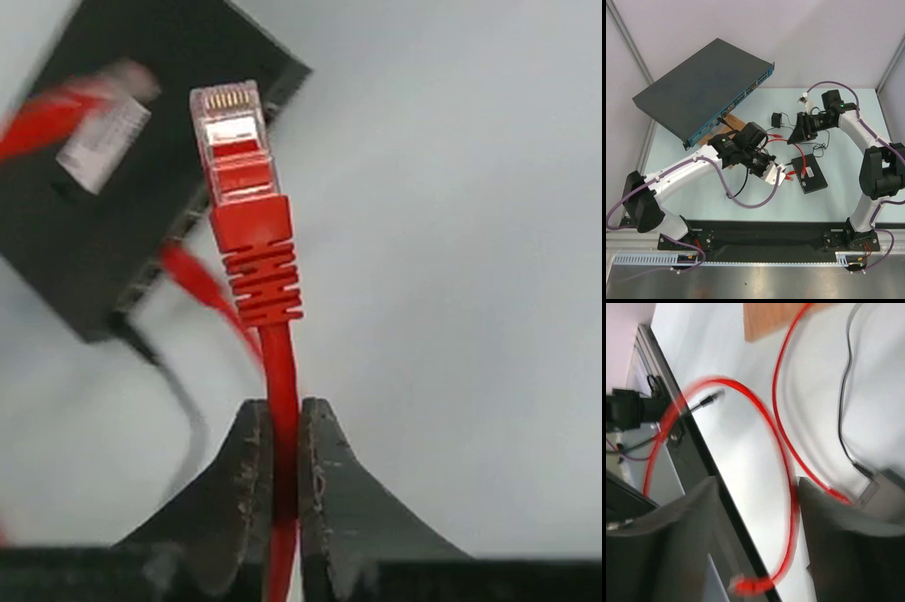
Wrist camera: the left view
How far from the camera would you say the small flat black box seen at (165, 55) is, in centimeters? 32.0
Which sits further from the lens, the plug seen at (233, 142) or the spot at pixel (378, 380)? spot at pixel (378, 380)
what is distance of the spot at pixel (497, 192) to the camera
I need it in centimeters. 30.2
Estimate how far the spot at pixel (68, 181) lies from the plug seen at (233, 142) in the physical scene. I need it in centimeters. 23.5
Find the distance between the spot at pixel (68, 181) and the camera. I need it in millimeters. 342
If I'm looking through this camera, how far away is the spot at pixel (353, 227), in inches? 12.7
